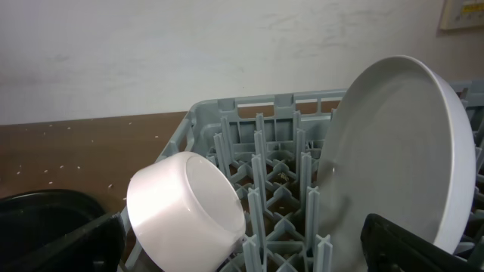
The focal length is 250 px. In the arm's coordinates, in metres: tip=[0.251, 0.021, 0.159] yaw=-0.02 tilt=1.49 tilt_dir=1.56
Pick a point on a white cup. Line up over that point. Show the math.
White cup: at (185, 211)
Going straight down, the gripper lands: below the image
Offset right in the image ≈ -0.050 m
Offset up in the image ≈ 0.070 m
Image right, in the arm's axes = (cos(yaw), sin(yaw)) = (cos(-0.02), sin(-0.02)) = (1.000, -0.020)
Image up, in the arm's axes = (-sin(yaw), cos(yaw)) = (0.020, 1.000)
Move = offset right × image right + offset up × image up = -0.050 × (1.000, -0.020) + 0.070 × (0.020, 1.000) = (-0.049, 0.071) m
Goal = tip + move = (0.251, 0.021) + (-0.049, 0.071) = (0.202, 0.092) m
Distance to move = √((-0.049)² + 0.071²) = 0.086 m
Lined up before the move (within 0.02 m)? 0.086 ≥ 0.02, so no
